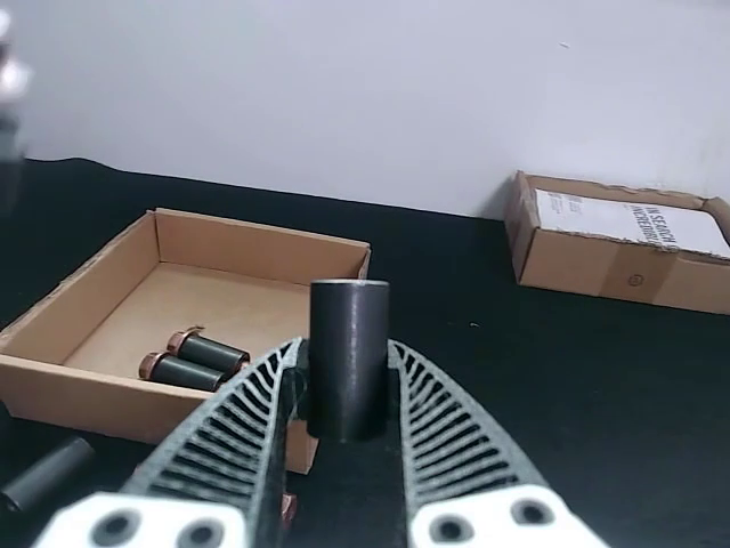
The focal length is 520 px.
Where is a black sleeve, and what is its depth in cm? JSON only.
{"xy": [348, 321], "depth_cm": 12.0}
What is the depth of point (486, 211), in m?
0.50
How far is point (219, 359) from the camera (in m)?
0.30
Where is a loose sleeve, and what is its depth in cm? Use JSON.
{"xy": [46, 474], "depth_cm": 23.1}
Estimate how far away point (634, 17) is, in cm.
40.8
